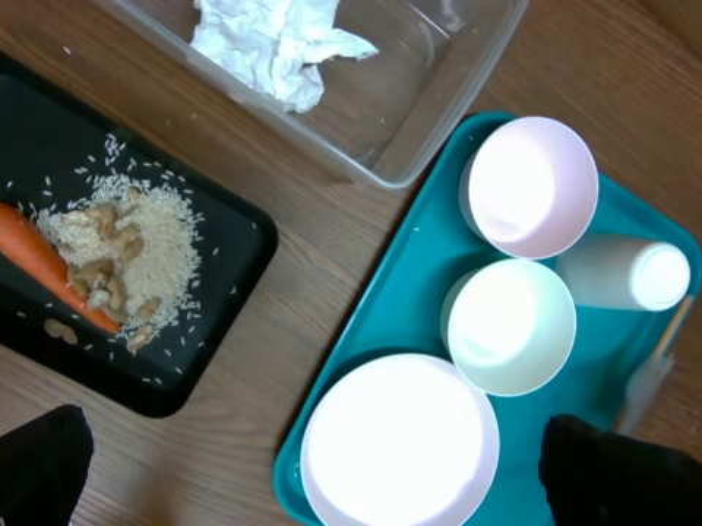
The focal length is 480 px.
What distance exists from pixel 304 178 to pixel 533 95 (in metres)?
0.232

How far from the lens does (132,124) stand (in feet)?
1.240

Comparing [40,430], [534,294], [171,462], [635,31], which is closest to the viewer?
[40,430]

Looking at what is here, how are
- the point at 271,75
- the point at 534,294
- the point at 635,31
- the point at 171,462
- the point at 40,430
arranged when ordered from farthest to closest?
the point at 635,31, the point at 534,294, the point at 171,462, the point at 271,75, the point at 40,430

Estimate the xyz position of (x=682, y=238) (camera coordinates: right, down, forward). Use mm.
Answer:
(328, -24, 492)

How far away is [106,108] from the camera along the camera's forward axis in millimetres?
372

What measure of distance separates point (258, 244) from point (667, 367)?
42.1 centimetres

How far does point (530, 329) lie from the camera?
454mm

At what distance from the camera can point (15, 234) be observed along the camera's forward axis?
341 millimetres

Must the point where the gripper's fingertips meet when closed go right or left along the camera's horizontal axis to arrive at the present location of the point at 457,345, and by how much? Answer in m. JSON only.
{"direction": "right", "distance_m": 0.104}

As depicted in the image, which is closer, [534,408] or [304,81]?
[304,81]

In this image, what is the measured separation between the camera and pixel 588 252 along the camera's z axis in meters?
0.444

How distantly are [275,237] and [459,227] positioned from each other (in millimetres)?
172

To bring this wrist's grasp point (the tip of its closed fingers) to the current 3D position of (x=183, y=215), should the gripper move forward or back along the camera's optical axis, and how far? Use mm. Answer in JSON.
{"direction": "forward", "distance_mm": 293}

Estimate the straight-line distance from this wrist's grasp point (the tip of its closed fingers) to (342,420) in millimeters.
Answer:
355

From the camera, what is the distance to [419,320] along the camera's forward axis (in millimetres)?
448

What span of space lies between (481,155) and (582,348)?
22.3 cm

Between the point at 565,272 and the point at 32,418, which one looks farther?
the point at 565,272

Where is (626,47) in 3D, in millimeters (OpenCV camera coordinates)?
(267, -210, 478)

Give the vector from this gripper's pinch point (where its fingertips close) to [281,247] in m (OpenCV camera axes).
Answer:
(-0.054, -0.047, 0.320)

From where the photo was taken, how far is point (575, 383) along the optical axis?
0.489 meters

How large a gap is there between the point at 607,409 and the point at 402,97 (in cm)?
37.6

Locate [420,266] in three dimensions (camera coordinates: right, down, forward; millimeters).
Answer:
(63, 3, 444)

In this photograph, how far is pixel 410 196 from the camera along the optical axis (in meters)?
0.439

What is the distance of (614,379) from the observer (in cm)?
50.0

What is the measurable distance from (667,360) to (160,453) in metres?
0.496

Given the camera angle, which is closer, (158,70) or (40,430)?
(40,430)
